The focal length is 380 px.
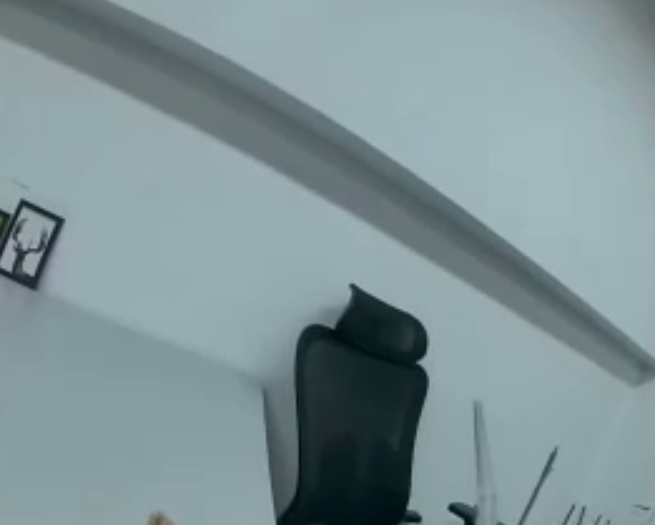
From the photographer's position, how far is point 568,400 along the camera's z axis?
131.3 centimetres

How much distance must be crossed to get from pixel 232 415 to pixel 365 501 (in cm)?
45.6

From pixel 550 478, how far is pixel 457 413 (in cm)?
65.8

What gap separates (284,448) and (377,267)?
2.049 ft

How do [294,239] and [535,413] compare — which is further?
[535,413]

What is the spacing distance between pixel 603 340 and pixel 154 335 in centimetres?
169.8

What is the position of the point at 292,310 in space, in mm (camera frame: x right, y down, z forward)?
(-103, 135, 1145)

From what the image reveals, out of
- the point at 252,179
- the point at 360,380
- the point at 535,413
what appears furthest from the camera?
the point at 535,413

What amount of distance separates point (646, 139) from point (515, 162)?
76.9cm

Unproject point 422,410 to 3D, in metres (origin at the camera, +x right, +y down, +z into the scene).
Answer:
(0.302, 0.497, 1.196)

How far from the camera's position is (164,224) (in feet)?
3.617

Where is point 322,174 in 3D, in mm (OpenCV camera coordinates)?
(-19, -255, 1178)

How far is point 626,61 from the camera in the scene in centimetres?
125.7

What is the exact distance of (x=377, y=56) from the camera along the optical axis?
1.072 meters

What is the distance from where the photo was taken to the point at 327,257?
3.841 feet

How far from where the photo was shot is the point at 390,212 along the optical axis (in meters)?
1.208

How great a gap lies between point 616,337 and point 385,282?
1081mm

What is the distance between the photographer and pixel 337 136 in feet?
3.656

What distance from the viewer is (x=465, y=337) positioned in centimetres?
123.5

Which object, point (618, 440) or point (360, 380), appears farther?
point (618, 440)

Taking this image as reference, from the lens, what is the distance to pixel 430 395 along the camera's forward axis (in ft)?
3.949

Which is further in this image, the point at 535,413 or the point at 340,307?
the point at 535,413

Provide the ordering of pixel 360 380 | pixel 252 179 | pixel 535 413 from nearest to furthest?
pixel 360 380, pixel 252 179, pixel 535 413
